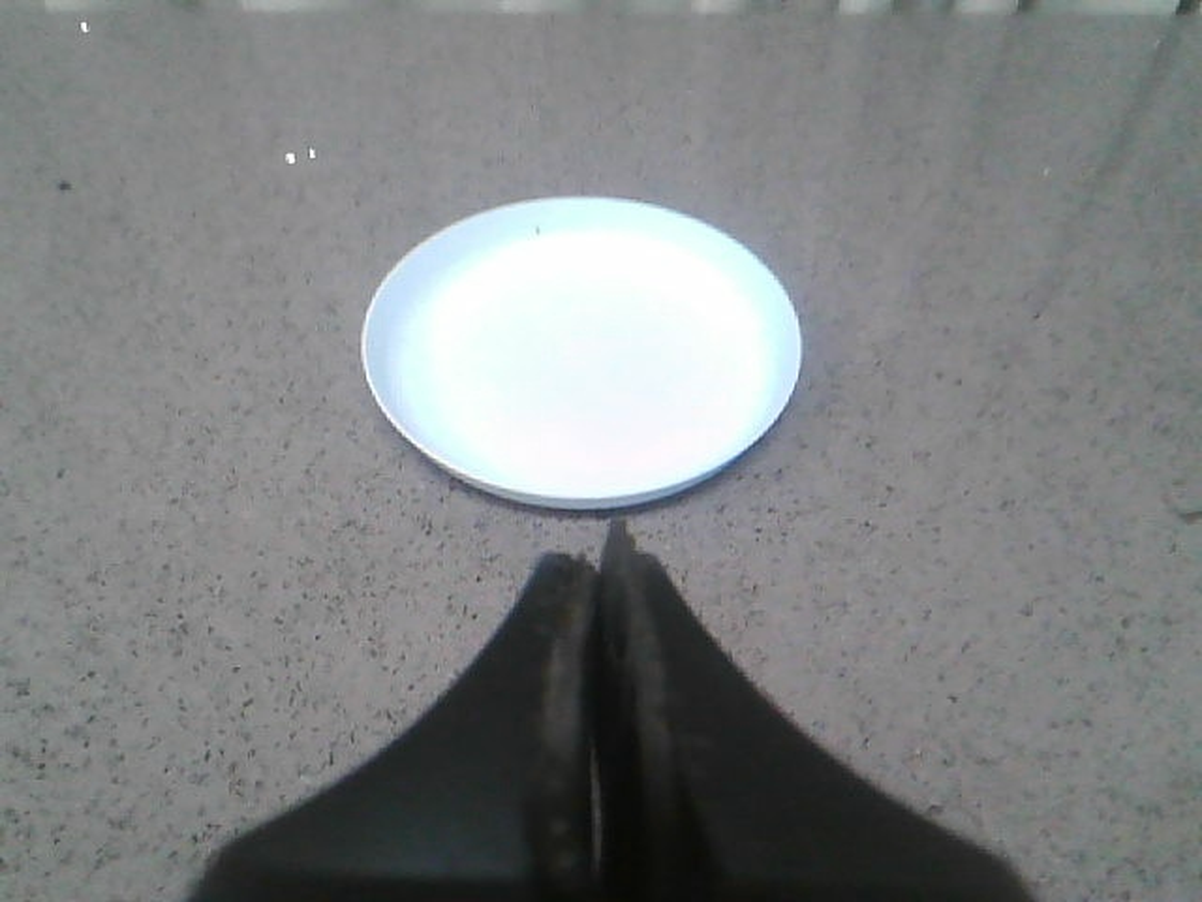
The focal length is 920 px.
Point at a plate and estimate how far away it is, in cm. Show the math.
Pixel: (583, 352)
Opposite edges: (363, 353), (801, 353)
Apparent span = 801 − 363 = 438 px
True span ≈ 18.2 cm
Depth = focal length × true span / apparent span = 920 × 18.2 / 438 = 38.2 cm
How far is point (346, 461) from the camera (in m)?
0.367
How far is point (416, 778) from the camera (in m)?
0.068
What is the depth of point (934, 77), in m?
0.582
